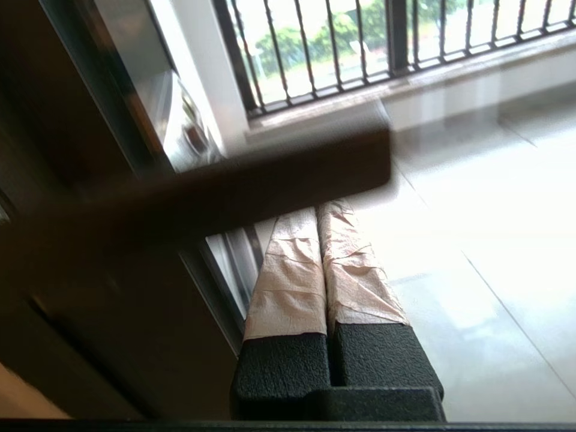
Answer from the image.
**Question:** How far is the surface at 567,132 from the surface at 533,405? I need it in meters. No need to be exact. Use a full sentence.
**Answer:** Measured in 3D, the distance from the surface at 567,132 to the surface at 533,405 is 1.3 m.

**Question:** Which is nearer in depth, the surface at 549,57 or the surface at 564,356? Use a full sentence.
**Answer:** Checking the surface at 549,57 against the surface at 564,356, the one with less depth is the surface at 564,356.

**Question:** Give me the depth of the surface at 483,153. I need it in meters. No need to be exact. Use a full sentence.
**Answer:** The depth of the surface at 483,153 is 1.7 m.

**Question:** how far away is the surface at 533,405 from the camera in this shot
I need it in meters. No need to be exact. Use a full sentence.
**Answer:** The distance between the lens and the surface at 533,405 is 1.0 m.

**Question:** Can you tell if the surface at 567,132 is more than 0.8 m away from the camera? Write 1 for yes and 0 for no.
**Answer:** 1

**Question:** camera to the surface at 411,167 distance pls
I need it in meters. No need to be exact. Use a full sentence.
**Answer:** The estimated depth of the surface at 411,167 from the camera is 1.8 m.

